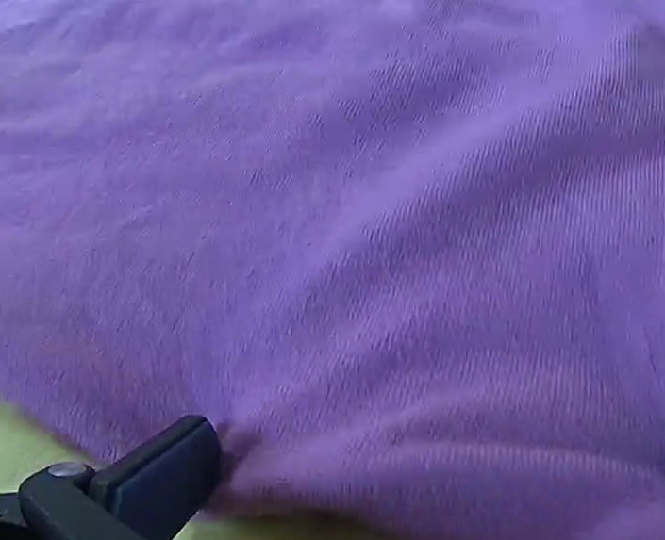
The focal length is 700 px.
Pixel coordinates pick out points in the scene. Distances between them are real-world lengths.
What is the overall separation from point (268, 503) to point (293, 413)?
21mm

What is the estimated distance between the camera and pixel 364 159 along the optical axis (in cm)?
19.8

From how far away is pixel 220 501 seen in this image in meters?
0.133

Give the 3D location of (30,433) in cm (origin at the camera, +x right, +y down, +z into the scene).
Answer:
(-7.4, 3.9, 15.7)

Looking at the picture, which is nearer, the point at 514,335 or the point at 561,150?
the point at 514,335

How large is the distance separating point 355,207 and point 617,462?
0.095 meters

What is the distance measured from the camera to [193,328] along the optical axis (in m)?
0.169

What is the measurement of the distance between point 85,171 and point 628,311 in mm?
166

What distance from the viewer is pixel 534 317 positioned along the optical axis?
0.500ft

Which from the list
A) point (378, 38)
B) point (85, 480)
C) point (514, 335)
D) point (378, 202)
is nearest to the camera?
point (85, 480)

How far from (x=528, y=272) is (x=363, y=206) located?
47 mm

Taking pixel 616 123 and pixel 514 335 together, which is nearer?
pixel 514 335

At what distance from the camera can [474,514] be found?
0.121m

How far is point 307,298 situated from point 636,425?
0.079m

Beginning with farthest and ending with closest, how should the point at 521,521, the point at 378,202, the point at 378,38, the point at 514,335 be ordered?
the point at 378,38 → the point at 378,202 → the point at 514,335 → the point at 521,521

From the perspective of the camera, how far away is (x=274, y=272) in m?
0.175

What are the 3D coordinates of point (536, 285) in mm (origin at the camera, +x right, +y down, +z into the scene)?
(47, 4, 158)

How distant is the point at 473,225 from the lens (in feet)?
0.561

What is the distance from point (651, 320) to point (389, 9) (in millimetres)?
165

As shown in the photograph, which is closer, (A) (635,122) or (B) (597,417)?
(B) (597,417)

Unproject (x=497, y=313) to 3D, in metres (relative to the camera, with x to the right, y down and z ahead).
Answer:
(0.037, 0.010, 0.154)

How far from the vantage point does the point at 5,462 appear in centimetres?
15.1

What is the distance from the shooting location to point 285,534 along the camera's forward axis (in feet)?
0.440
